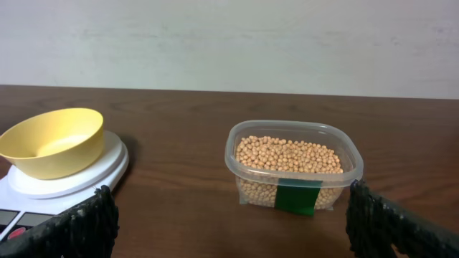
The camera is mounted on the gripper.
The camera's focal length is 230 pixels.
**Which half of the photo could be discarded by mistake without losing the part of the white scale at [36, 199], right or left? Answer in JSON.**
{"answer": "right"}

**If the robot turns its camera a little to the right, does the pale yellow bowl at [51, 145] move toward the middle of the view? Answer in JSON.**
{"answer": "no"}

